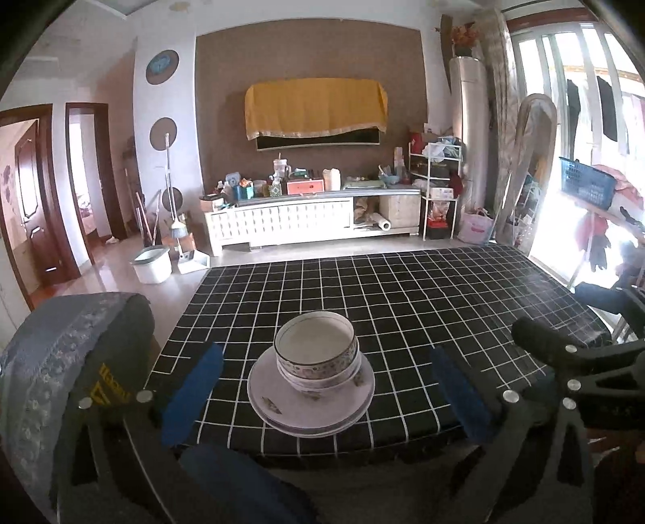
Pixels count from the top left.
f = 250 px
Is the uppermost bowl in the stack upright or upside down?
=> The uppermost bowl is upright, with its opening facing upwards.
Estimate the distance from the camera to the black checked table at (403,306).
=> about 0.56 m
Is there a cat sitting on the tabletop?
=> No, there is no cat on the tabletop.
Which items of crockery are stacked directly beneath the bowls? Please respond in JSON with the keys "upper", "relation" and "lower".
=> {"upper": "bowls", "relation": "on", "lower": "plates"}
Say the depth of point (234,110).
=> about 1.71 m
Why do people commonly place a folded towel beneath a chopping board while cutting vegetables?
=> A folded towel, particularly a damp one, helps to prevent the board from slipping.
